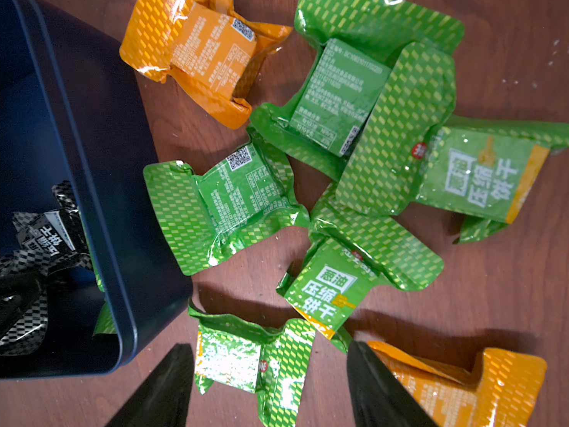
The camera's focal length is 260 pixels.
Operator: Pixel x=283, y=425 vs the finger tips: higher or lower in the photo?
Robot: Pixel x=283, y=425 is lower in the photo.
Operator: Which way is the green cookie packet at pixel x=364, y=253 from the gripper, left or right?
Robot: My answer: right.
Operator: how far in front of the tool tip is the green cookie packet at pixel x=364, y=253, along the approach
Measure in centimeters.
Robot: 4.6 cm forward.
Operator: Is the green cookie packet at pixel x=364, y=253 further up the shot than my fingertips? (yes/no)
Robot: Yes.
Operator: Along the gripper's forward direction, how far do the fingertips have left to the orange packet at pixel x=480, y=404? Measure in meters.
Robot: Approx. 0.011 m.
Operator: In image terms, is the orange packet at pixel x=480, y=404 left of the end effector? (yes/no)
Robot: No.
